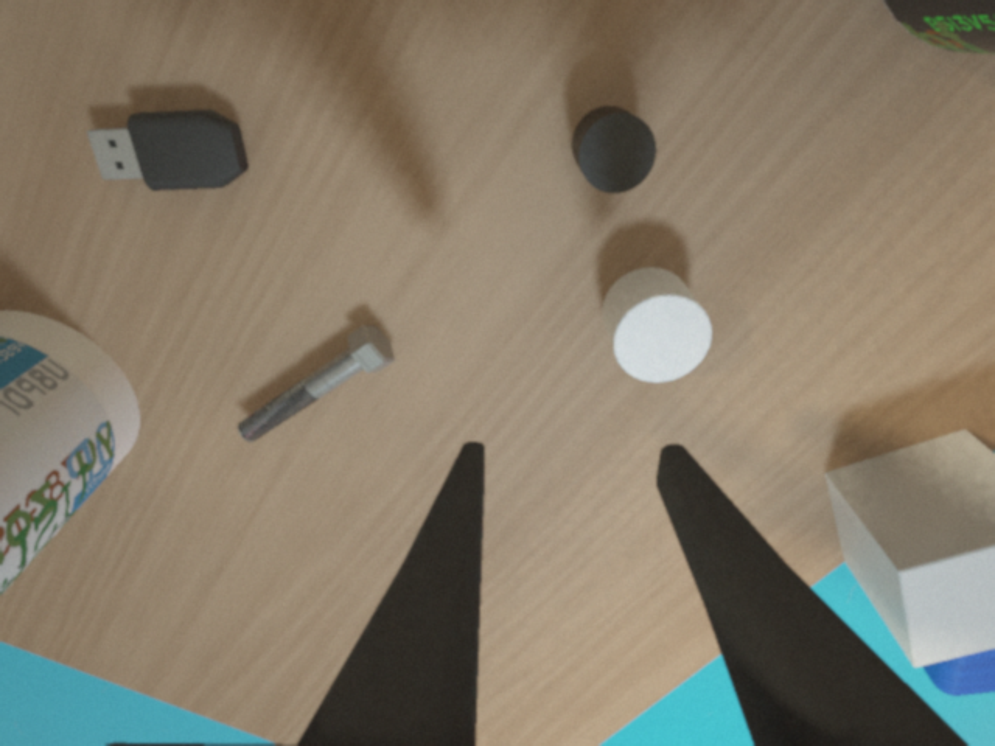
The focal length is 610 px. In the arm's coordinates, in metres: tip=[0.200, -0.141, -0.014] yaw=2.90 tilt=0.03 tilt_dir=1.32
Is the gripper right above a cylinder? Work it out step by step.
Cylinder: at (655, 325)
Spot straight below the gripper: (550, 339)
Offset right in the picture ≈ 0.025 m
Offset up in the picture ≈ 0.014 m
Picture right, in the arm's axes = (cos(yaw), sin(yaw)) = (cos(2.90), sin(2.90)) = (-0.971, 0.239)
Picture up, in the arm's axes = (-sin(yaw), cos(yaw)) = (-0.239, -0.971)
Move = offset right · picture right + offset up · picture up = 0.025 · (-0.971, 0.239) + 0.014 · (-0.239, -0.971) = (-0.028, -0.008) m
Goal = tip + move = (0.200, -0.141) + (-0.028, -0.008) = (0.172, -0.149) m
Length of the move = √((-0.028)² + (-0.008)²) = 0.029 m
Lined up (within 0.02 m)? 0.029 ≥ 0.02, so no
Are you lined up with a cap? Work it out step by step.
Cap: at (613, 149)
Spot straight below the gripper: (550, 339)
Offset right in the picture ≈ 0.010 m
Offset up in the picture ≈ 0.058 m
Picture right, in the arm's axes = (cos(yaw), sin(yaw)) = (cos(2.90), sin(2.90)) = (-0.971, 0.239)
Picture up, in the arm's axes = (-sin(yaw), cos(yaw)) = (-0.239, -0.971)
Move = offset right · picture right + offset up · picture up = 0.010 · (-0.971, 0.239) + 0.058 · (-0.239, -0.971) = (-0.024, -0.054) m
Goal = tip + move = (0.200, -0.141) + (-0.024, -0.054) = (0.176, -0.195) m
Length of the move = √((-0.024)² + (-0.054)²) = 0.059 m
Lined up (within 0.02 m)? 0.059 ≥ 0.02, so no
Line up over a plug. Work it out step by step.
Plug: at (171, 149)
Spot straight below the gripper: (550, 339)
Offset right in the picture ≈ -0.097 m
Offset up in the picture ≈ 0.055 m
Picture right, in the arm's axes = (cos(yaw), sin(yaw)) = (cos(2.90), sin(2.90)) = (-0.971, 0.239)
Picture up, in the arm's axes = (-sin(yaw), cos(yaw)) = (-0.239, -0.971)
Move = offset right · picture right + offset up · picture up = -0.097 · (-0.971, 0.239) + 0.055 · (-0.239, -0.971) = (0.081, -0.077) m
Goal = tip + move = (0.200, -0.141) + (0.081, -0.077) = (0.281, -0.218) m
Length of the move = √(0.081² + (-0.077)²) = 0.112 m
Lined up already (within 0.02 m)? 0.112 ≥ 0.02, so no
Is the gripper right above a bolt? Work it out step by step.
Bolt: at (321, 381)
Spot straight below the gripper: (550, 339)
Offset right in the picture ≈ -0.069 m
Offset up in the picture ≈ -0.010 m
Picture right, in the arm's axes = (cos(yaw), sin(yaw)) = (cos(2.90), sin(2.90)) = (-0.971, 0.239)
Picture up, in the arm's axes = (-sin(yaw), cos(yaw)) = (-0.239, -0.971)
Move = offset right · picture right + offset up · picture up = -0.069 · (-0.971, 0.239) + (-0.010) · (-0.239, -0.971) = (0.069, -0.007) m
Goal = tip + move = (0.200, -0.141) + (0.069, -0.007) = (0.269, -0.148) m
Length of the move = √(0.069² + (-0.007)²) = 0.069 m
Lined up (within 0.02 m)? 0.069 ≥ 0.02, so no
